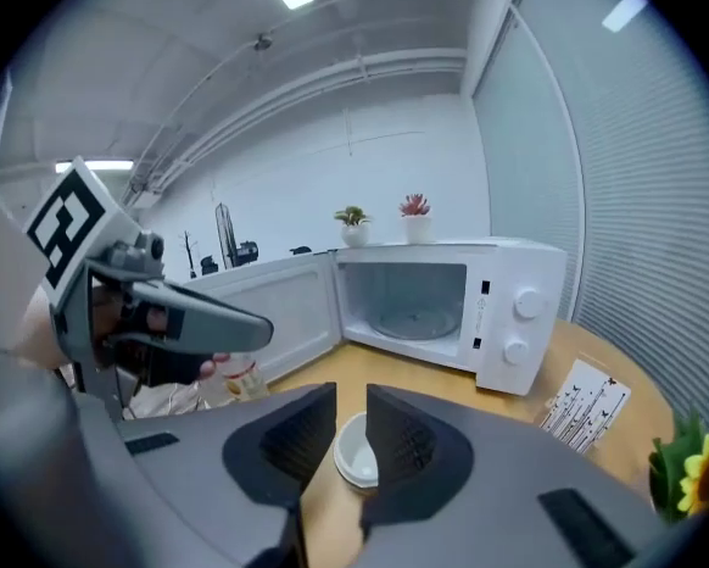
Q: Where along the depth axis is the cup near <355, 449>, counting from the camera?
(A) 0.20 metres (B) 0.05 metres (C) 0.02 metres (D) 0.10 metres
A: A
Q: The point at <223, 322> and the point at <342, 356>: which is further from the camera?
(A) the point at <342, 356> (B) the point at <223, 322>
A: A
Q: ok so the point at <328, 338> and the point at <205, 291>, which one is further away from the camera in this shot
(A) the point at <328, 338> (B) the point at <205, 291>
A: A
